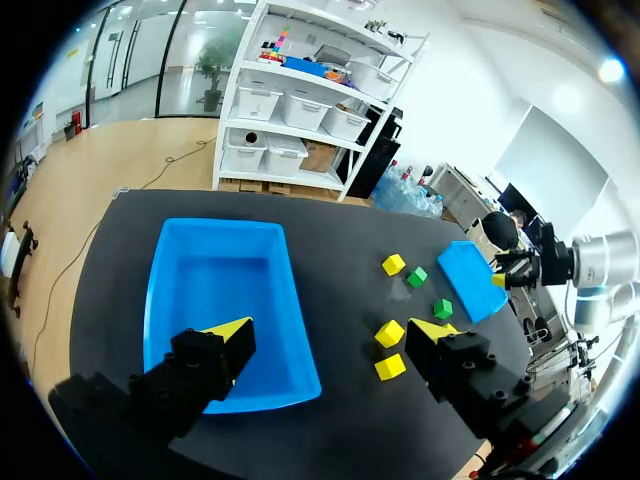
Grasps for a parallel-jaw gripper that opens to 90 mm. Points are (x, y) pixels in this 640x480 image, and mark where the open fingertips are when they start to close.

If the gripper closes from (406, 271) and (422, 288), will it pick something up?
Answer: Yes

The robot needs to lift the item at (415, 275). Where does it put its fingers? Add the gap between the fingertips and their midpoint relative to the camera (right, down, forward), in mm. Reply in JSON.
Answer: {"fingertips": [[406, 271], [422, 287]], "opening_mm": 52, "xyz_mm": [187, 77, 435]}

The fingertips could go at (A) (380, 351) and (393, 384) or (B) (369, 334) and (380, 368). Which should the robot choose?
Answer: A

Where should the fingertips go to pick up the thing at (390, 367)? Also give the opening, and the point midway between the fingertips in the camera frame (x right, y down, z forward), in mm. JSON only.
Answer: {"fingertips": [[376, 347], [396, 388]], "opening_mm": 77, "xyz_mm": [86, 187, 271]}

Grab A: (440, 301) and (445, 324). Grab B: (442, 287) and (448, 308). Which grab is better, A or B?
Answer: A

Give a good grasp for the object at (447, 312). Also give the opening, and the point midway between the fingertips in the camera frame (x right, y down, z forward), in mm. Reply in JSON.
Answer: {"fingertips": [[435, 297], [439, 324]], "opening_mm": 72, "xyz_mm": [234, 143, 399]}

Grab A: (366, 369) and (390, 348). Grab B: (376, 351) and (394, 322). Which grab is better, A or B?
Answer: B

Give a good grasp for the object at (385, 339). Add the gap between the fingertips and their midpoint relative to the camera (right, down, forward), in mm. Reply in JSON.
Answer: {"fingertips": [[374, 325], [396, 346]], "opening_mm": 52, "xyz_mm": [91, 148, 310]}

